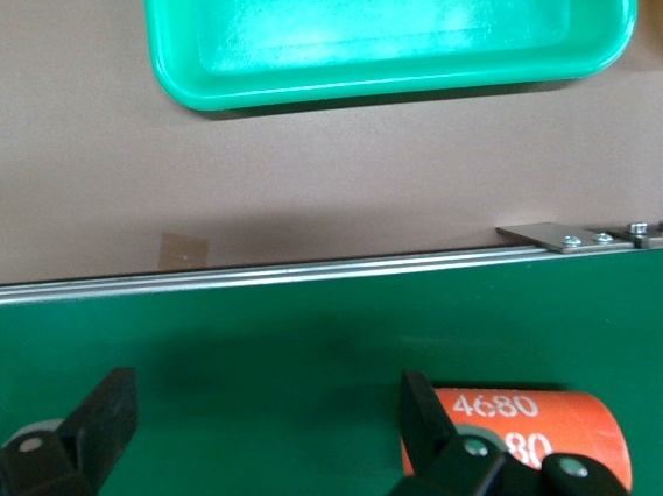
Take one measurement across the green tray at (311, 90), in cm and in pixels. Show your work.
Physical size ≈ 25.2 cm
Edge pixels: (147, 25), (635, 25)
Size in the image = 635 − 147 = 488 px
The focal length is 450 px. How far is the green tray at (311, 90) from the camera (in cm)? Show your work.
Depth = focal length × physical size ÷ size in the image = 450 × 25.2 ÷ 488 = 23.2 cm
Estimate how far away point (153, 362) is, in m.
0.21
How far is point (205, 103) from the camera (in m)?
0.24
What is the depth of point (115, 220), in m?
0.27
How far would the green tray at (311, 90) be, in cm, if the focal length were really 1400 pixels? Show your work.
Depth = focal length × physical size ÷ size in the image = 1400 × 25.2 ÷ 488 = 72.3 cm
